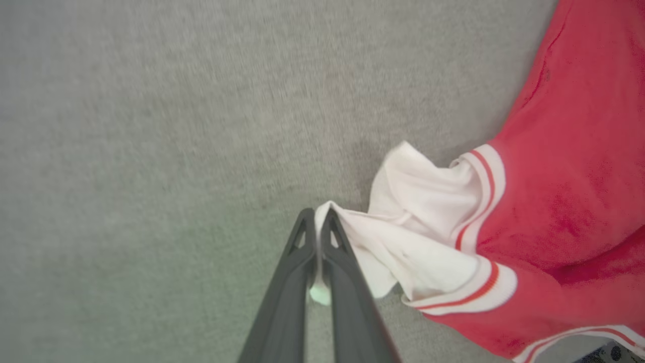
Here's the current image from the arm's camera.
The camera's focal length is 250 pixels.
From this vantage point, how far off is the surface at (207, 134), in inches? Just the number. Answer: 5
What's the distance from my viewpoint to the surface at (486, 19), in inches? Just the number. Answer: 6
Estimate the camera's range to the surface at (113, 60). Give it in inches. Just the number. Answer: 5
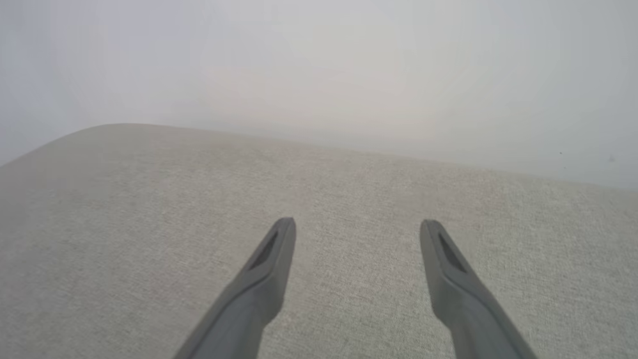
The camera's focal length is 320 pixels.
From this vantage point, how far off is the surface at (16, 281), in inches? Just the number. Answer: 11
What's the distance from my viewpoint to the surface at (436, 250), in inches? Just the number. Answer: 3
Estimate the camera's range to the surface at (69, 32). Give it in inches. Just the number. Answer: 27
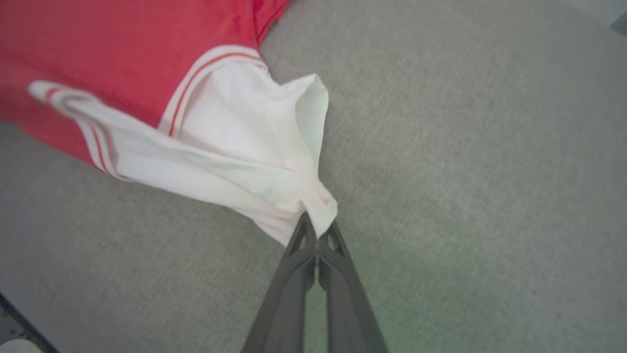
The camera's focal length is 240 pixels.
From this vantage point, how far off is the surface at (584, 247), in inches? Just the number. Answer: 6
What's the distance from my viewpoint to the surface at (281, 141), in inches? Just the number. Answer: 5
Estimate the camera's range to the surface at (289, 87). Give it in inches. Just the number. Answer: 5
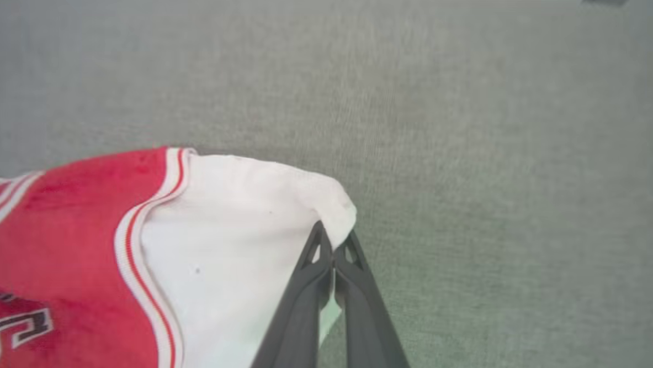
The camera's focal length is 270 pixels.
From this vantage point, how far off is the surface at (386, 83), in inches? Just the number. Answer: 7
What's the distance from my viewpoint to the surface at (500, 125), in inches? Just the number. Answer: 6
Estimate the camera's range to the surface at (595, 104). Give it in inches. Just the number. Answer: 6
